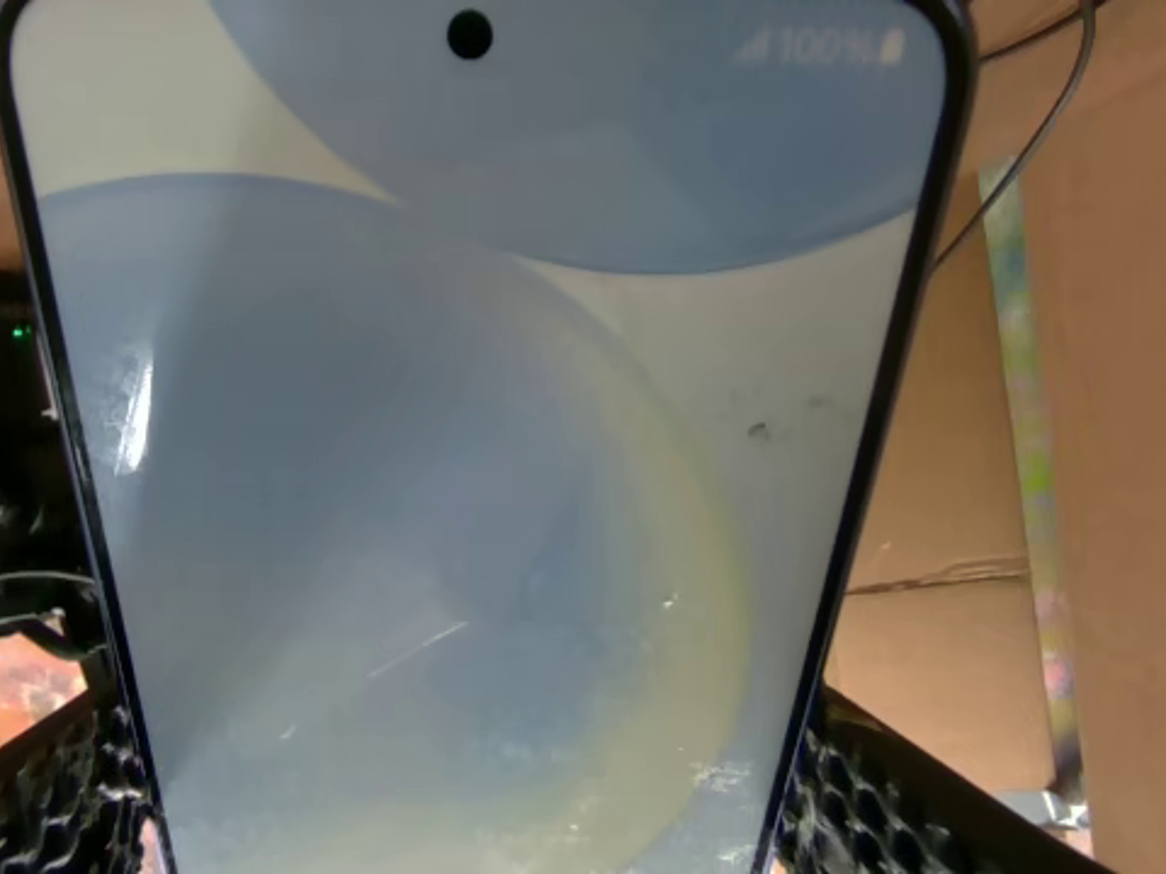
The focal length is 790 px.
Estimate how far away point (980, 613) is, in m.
0.905
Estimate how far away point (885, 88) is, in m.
0.060
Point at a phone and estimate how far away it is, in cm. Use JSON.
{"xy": [477, 258], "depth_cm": 6.6}
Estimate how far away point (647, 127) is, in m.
0.062
